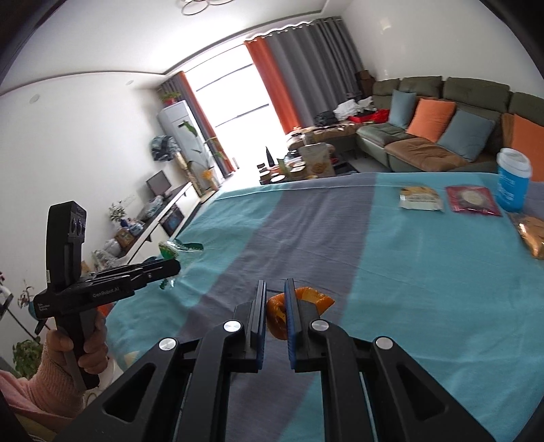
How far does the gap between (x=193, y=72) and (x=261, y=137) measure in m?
1.848

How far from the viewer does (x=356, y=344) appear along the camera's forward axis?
0.066 meters

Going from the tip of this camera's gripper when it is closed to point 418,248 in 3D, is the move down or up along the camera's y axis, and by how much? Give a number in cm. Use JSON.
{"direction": "up", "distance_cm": 2.5}

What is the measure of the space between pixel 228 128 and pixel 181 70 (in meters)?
1.490

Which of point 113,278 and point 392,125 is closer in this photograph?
point 113,278

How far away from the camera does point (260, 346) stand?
0.070 m

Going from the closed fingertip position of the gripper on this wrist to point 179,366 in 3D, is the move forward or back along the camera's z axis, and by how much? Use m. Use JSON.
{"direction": "back", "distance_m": 0.073}

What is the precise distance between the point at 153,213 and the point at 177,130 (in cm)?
155.5

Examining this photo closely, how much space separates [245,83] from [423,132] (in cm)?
299.3

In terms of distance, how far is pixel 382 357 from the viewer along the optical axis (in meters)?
0.053

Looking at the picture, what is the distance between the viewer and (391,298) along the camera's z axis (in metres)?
0.151

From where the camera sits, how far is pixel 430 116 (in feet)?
3.388

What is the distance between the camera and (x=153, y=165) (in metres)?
2.529

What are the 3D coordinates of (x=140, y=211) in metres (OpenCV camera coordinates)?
(-1.621, -0.303, 2.158)

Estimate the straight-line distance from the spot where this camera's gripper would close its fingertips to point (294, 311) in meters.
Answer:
0.045

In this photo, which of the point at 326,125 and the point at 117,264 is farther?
the point at 326,125

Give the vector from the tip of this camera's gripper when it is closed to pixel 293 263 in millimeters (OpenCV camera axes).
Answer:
(20, -6, 104)

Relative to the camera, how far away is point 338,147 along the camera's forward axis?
208.6 cm

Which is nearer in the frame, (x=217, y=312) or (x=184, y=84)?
(x=217, y=312)

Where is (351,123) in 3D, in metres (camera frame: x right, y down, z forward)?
(0.883, -1.290, 2.031)

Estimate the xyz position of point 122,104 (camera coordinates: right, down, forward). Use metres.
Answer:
(-2.153, -1.866, 1.934)

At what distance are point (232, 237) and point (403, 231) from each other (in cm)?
24.4

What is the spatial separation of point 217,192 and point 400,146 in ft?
8.740

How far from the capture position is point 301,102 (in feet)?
9.516

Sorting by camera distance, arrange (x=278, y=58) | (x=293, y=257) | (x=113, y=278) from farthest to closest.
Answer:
(x=278, y=58)
(x=293, y=257)
(x=113, y=278)

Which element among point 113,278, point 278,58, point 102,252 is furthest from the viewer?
point 278,58

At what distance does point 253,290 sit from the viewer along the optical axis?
22.2cm
